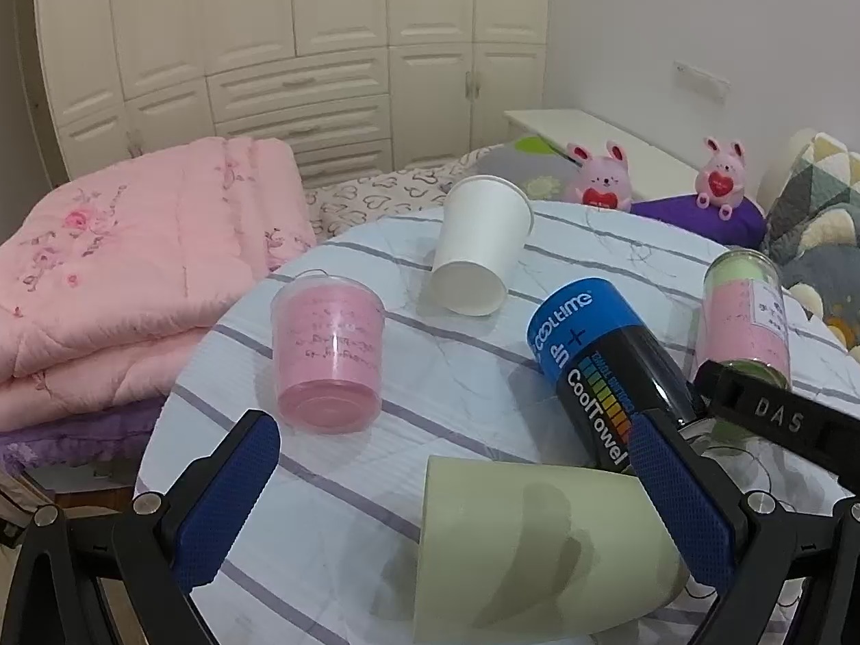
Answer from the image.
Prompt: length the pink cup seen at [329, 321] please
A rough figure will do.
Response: roughly 9 centimeters

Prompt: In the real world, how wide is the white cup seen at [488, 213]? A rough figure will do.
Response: roughly 6 centimeters

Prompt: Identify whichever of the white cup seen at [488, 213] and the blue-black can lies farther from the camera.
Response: the white cup

